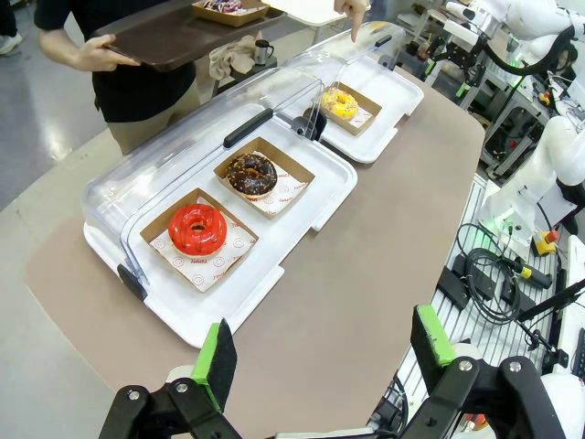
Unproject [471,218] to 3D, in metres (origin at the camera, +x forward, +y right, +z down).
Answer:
(0.924, 0.554, -0.019)

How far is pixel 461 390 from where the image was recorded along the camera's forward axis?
0.256ft

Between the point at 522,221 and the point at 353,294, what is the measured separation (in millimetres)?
704

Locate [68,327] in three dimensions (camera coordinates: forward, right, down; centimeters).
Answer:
(40.5, -34.0, 15.7)

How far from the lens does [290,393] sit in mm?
441

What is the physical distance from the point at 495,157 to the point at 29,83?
367.4 centimetres

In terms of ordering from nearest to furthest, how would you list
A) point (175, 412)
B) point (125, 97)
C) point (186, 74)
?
point (175, 412), point (125, 97), point (186, 74)

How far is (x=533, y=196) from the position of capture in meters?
0.80

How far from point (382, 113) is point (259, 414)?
74.8 cm

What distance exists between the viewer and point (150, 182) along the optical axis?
14.39 inches

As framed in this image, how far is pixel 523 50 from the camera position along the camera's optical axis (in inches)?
69.10

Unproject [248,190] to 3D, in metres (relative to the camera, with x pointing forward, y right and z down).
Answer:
(0.577, -0.077, -0.059)

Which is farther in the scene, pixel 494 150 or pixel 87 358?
pixel 494 150

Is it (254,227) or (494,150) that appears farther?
(494,150)

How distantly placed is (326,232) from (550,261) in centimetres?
91.1

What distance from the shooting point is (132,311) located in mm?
446

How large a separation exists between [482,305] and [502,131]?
2.15 metres

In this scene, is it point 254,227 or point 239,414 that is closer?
point 239,414

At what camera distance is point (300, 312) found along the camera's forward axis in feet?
1.68

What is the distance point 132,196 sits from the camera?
35.5cm

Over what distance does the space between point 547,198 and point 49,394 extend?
9.881ft

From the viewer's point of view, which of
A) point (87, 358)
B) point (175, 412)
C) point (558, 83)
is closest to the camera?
point (175, 412)

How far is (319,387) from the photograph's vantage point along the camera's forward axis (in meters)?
0.46
